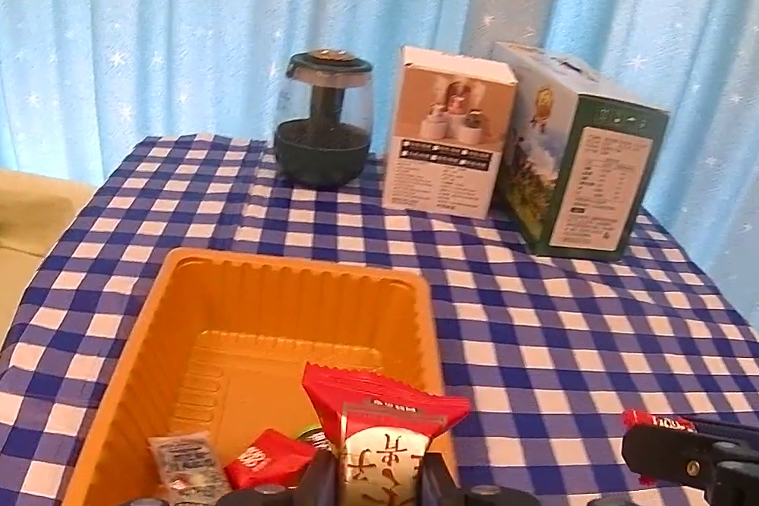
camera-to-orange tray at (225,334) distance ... 47.0 centimetres
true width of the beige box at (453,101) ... 13.6 centimetres
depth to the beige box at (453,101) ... 61.4 centimetres
